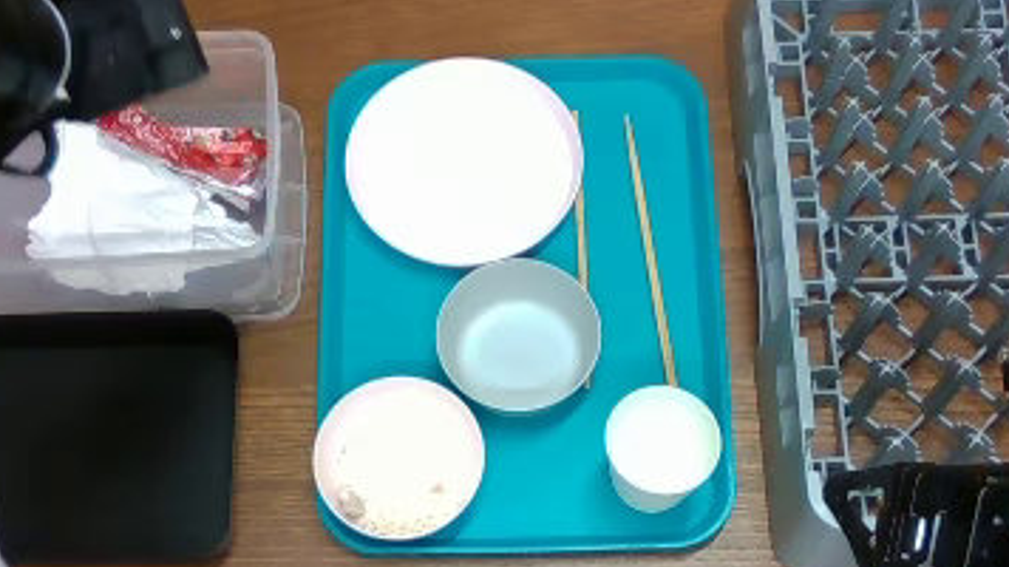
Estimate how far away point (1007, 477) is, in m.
0.585
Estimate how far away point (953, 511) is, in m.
0.579
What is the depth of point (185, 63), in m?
0.614
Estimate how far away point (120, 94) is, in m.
0.600
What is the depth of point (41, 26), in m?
0.554
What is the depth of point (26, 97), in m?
0.562
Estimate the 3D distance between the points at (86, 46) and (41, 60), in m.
0.046
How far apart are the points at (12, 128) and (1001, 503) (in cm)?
48.6
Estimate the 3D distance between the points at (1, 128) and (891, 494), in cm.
44.7
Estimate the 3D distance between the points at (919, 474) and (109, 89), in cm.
41.0
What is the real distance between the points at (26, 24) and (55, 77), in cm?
3.4
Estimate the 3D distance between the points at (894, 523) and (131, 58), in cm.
40.8
